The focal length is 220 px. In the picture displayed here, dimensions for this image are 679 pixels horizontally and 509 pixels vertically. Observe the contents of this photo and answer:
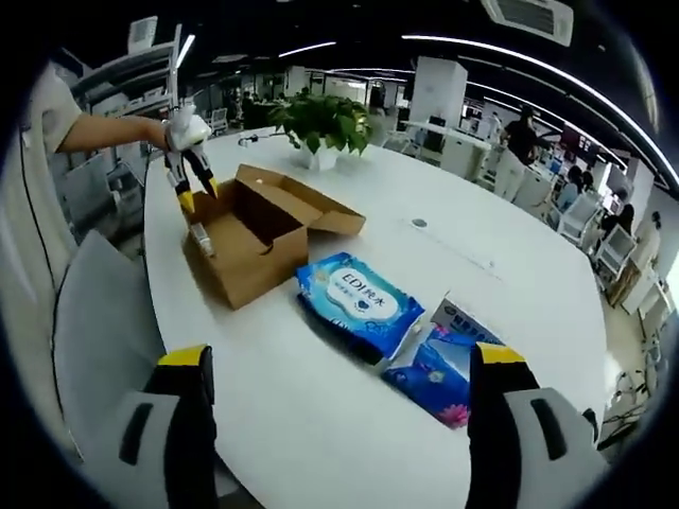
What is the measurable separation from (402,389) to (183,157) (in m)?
0.52

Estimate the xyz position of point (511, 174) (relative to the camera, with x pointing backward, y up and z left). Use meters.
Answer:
(-1.902, 0.875, -1.964)

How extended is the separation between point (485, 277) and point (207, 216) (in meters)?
0.65

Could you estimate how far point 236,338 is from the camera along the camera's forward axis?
0.28m

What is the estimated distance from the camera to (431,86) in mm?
3951

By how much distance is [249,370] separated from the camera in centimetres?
24.2

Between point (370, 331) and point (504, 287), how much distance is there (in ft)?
1.11

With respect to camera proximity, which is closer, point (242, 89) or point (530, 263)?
point (530, 263)

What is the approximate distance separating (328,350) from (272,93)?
6.92m

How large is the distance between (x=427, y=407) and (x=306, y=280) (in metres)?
0.24

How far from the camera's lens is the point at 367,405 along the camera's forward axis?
0.723ft

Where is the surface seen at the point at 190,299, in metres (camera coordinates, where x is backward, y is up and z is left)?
(-0.314, -0.084, 0.257)

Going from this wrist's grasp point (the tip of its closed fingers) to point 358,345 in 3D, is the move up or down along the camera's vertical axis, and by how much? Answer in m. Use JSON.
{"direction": "down", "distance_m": 0.062}

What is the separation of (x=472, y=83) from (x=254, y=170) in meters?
6.65

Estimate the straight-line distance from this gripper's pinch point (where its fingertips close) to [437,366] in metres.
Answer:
0.15

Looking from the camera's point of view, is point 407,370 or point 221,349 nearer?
point 407,370

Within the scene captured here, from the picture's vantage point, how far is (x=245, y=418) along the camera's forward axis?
0.19 metres

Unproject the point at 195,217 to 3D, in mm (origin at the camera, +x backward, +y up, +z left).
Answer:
(-447, 78, 343)

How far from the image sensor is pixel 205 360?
8.4 centimetres

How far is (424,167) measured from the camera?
95.2 cm

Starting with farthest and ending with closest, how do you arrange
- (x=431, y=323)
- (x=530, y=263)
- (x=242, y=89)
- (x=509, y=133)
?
1. (x=242, y=89)
2. (x=509, y=133)
3. (x=530, y=263)
4. (x=431, y=323)

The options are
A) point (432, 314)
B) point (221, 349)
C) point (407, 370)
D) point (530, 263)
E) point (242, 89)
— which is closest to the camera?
point (407, 370)

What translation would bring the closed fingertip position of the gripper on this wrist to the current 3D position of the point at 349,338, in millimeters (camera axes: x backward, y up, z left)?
(-137, -55, 0)

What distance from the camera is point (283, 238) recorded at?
31.7cm

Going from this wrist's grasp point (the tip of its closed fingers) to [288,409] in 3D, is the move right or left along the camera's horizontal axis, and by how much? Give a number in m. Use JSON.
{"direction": "left", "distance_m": 0.073}

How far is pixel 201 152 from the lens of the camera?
364 mm

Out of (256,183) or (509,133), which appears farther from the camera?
(509,133)
